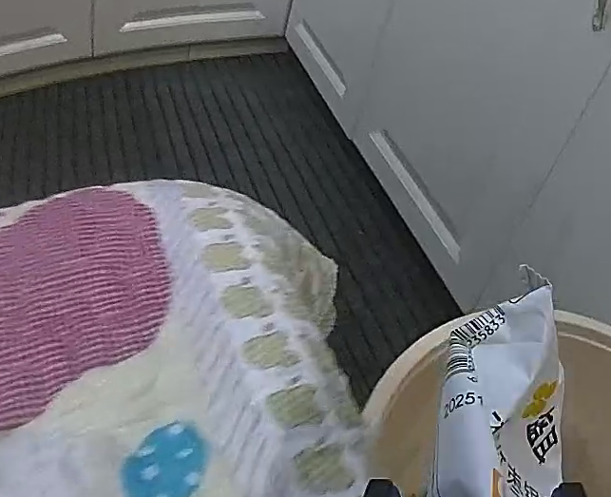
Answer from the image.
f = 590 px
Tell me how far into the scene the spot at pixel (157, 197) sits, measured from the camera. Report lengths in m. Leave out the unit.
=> 0.280
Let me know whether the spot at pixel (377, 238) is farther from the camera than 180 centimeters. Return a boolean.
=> false
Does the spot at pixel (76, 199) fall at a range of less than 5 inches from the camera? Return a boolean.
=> false
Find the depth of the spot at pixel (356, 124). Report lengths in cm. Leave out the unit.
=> 109.8
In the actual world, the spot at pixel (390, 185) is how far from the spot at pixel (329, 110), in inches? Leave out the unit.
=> 13.0
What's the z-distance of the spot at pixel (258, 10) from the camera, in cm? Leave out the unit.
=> 133.2
